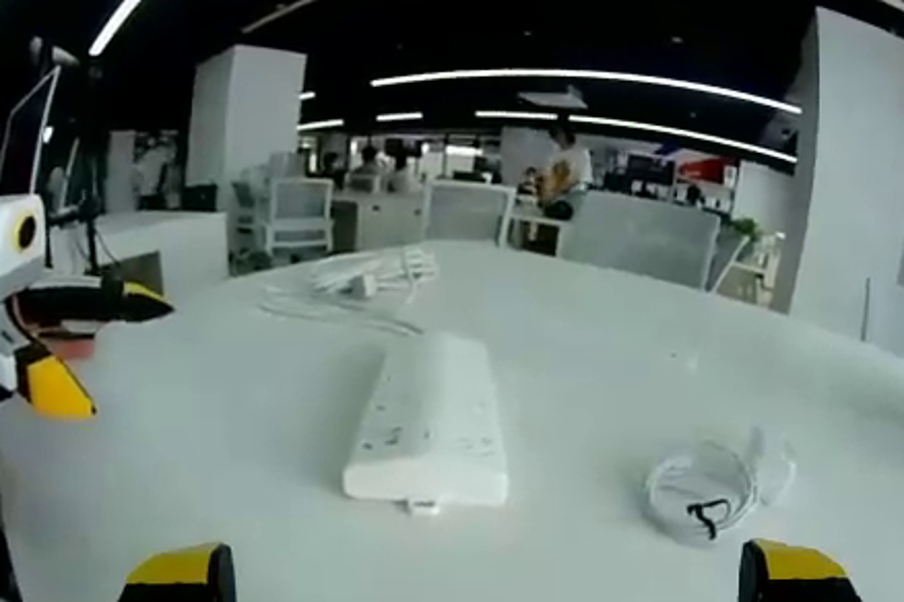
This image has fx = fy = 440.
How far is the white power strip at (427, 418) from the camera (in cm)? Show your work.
Real size ≈ 8.9 cm
Edges: (362, 416), (500, 421)
Size in the image = √((500 - 362)² + (421 - 416)²) = 138 px
Depth = focal length · real size / size in the image = 440 · 8.9 / 138 = 28.4 cm
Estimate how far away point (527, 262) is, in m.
1.01
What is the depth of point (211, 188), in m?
3.67
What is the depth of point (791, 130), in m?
3.26
